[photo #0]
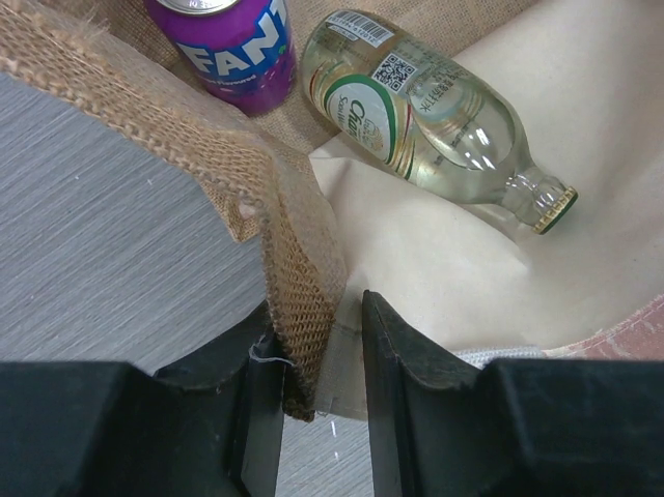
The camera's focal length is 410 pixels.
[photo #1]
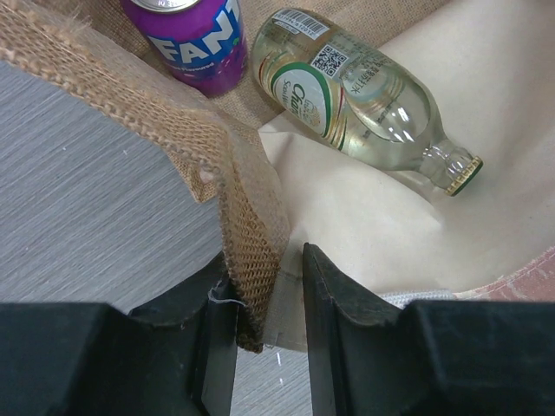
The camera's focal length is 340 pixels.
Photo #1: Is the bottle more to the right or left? right
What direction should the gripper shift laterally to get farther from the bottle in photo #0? left
